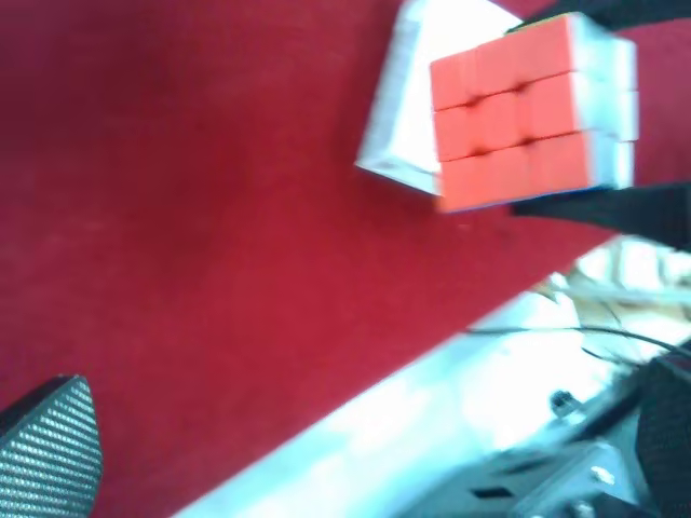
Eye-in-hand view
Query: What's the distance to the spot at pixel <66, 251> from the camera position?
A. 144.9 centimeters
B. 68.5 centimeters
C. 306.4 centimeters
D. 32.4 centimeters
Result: D. 32.4 centimeters
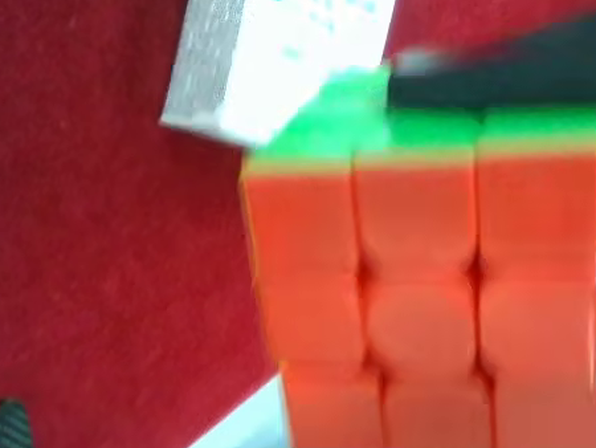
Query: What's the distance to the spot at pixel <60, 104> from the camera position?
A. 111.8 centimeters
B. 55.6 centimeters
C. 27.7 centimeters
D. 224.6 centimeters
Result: C. 27.7 centimeters
